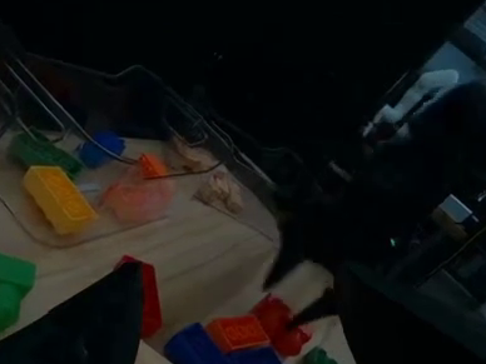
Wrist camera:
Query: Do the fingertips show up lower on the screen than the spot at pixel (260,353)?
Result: No
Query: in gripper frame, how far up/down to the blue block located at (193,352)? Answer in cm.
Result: 16.2 cm down
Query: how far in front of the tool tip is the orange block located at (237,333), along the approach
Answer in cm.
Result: 21.6 cm
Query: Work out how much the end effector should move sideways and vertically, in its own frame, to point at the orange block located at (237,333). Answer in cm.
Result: 1.8 cm right; 17.7 cm down
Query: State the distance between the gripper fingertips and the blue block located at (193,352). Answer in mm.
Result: 237 mm
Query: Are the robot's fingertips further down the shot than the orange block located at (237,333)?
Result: No
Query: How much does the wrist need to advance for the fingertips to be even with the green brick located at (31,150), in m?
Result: 0.296 m
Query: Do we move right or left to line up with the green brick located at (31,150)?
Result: Left
